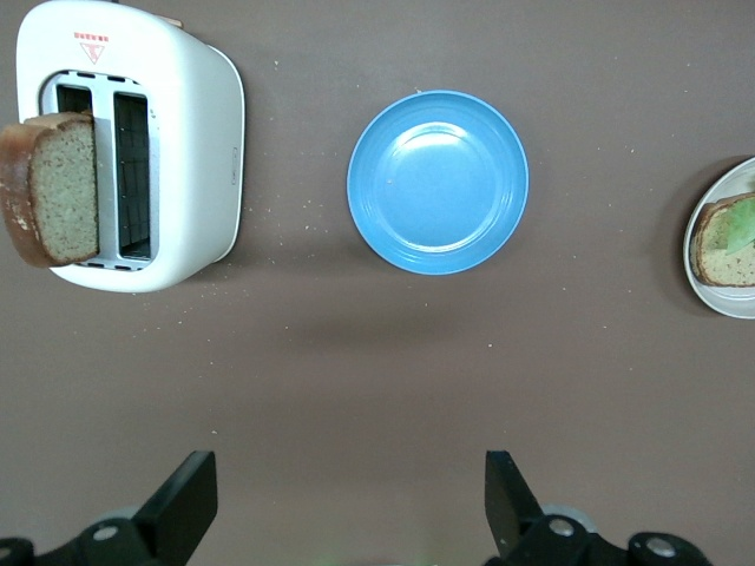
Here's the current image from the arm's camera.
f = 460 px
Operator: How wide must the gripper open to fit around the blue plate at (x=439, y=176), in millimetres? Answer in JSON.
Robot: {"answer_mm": 196}
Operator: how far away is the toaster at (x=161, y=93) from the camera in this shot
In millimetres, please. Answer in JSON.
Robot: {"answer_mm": 342}
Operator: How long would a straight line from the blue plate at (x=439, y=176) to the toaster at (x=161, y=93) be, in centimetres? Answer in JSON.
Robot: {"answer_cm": 28.8}
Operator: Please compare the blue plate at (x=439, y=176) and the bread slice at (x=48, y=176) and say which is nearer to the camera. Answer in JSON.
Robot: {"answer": "bread slice"}
